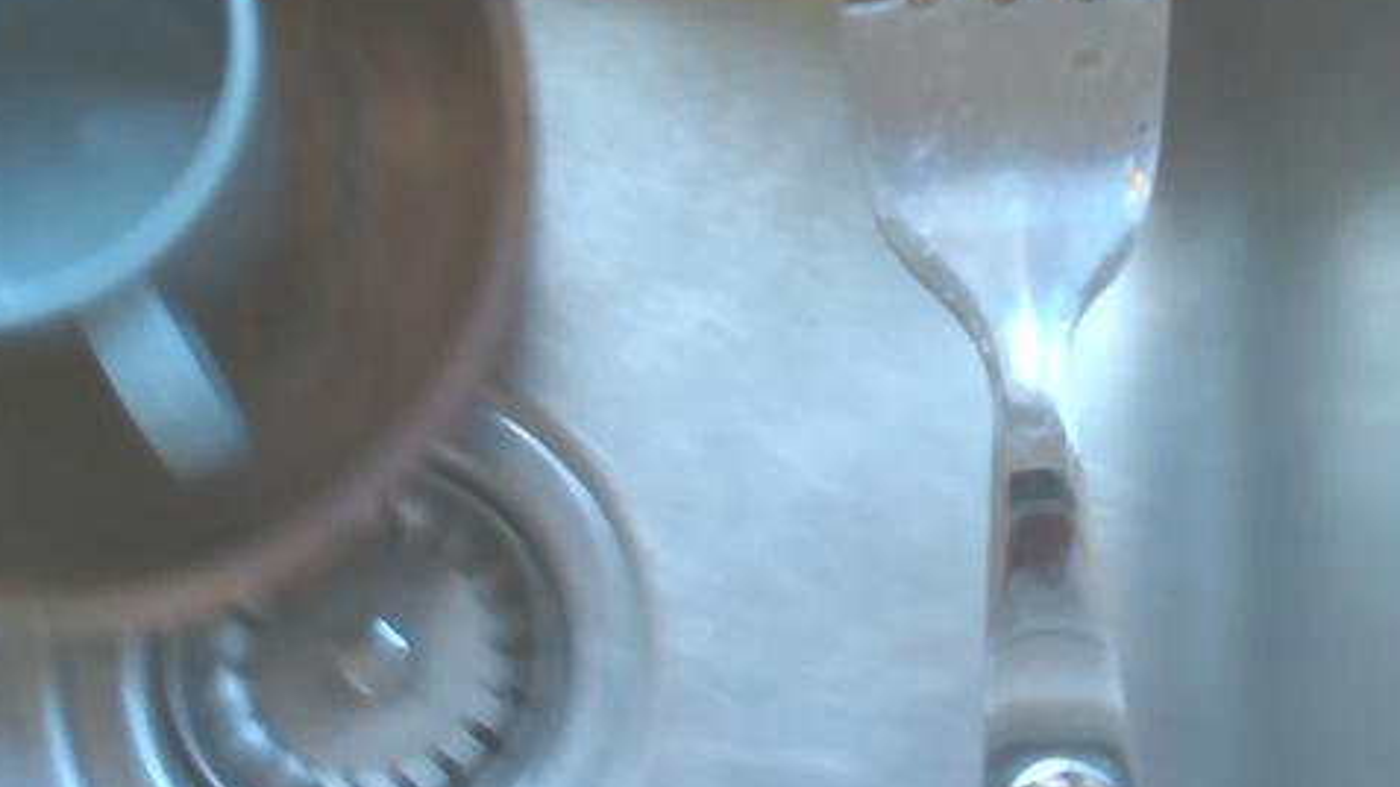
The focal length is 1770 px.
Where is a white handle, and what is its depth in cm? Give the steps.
Location: (171, 389)
Opposite edges: (120, 297), (219, 470)
Size in the image = sqrt((219 - 120)**2 + (470 - 297)**2) = 199 px
Physical size ~ 3.3 cm
Distance = focal length * physical size / size in the image = 1770 * 3.3 / 199 = 29.4 cm
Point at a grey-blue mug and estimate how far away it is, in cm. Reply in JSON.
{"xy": [16, 110], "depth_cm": 34.6}
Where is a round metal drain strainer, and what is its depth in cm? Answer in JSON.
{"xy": [347, 712], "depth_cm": 35.6}
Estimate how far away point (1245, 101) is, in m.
0.368
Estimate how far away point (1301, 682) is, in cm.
33.6
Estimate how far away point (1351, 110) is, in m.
0.352
